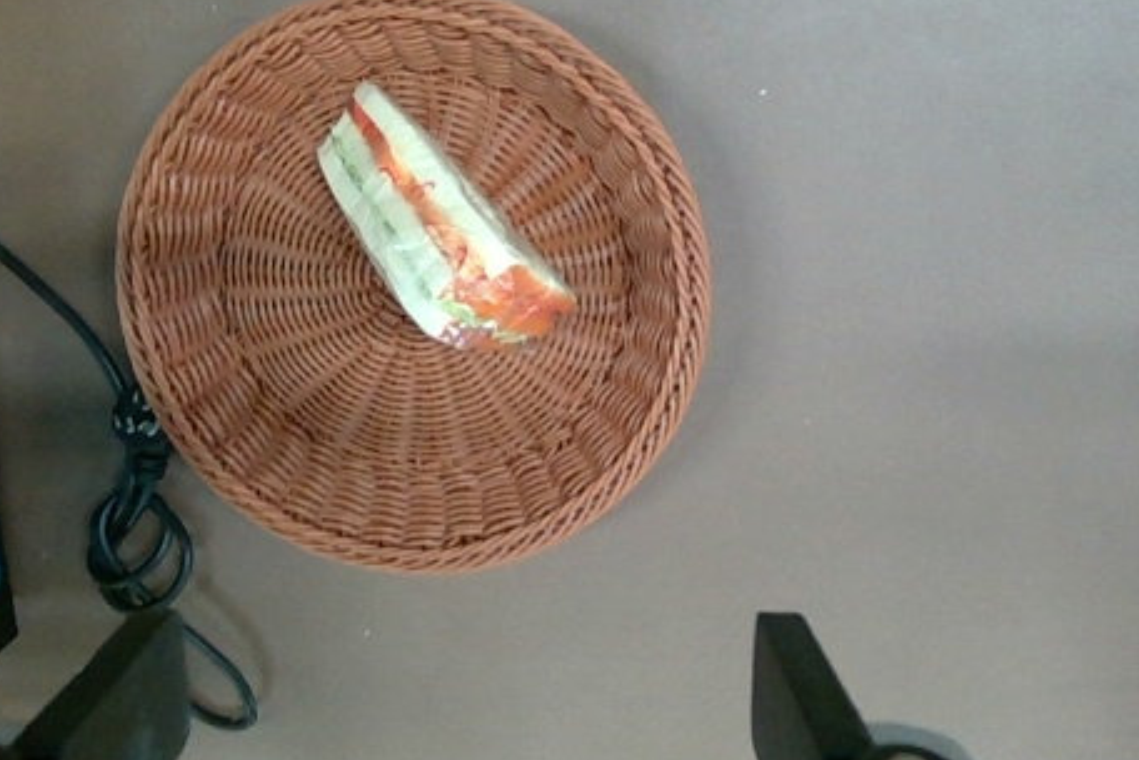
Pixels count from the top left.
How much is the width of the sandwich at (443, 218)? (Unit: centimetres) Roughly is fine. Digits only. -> 5
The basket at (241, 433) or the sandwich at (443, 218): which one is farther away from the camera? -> basket
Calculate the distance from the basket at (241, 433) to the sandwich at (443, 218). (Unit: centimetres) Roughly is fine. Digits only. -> 19
